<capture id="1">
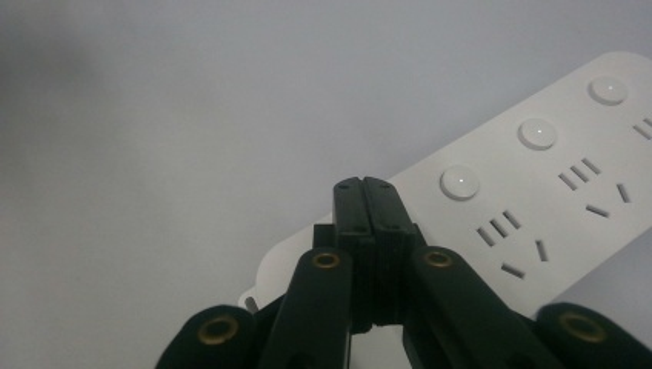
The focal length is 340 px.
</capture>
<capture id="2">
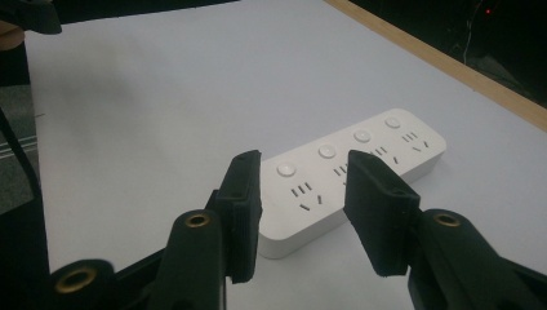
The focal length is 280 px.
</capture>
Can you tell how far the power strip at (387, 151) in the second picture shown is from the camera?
25.2 centimeters
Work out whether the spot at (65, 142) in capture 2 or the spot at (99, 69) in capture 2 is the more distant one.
The spot at (99, 69) in capture 2
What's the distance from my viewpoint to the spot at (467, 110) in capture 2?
36.3 centimeters
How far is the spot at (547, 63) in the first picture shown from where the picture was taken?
20.3 centimeters
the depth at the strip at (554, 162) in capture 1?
13.6 centimeters
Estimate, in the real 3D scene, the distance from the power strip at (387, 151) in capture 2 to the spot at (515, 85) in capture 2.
192.6 centimeters
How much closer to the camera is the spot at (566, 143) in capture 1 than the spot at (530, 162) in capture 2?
16.9 centimeters
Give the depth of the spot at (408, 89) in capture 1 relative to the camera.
20.0 centimeters
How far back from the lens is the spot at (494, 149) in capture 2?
31.8 centimeters
